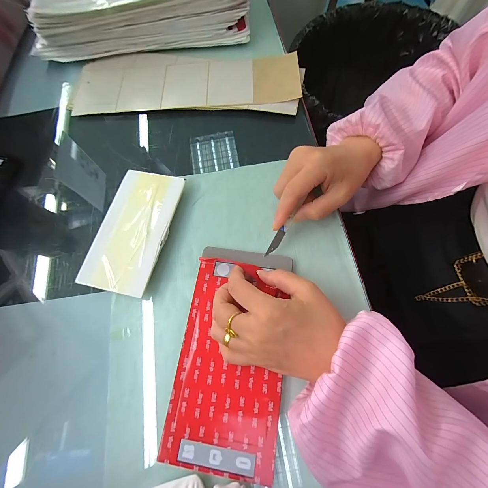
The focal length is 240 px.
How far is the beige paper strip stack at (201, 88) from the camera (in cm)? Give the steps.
Edge pixels: (77, 83), (302, 82)
True span ≈ 33.7 cm
Span in the image = √((302 − 77)² + (83 − 82)²) = 225 px
Distance = focal length × true span / span in the image = 240 × 33.7 / 225 = 35.9 cm
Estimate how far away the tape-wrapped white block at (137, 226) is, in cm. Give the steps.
Edge pixels: (156, 174), (107, 291)
True span ≈ 15.1 cm
Span in the image = √((156 − 107)² + (291 − 174)²) = 127 px
Distance = focal length × true span / span in the image = 240 × 15.1 / 127 = 28.5 cm
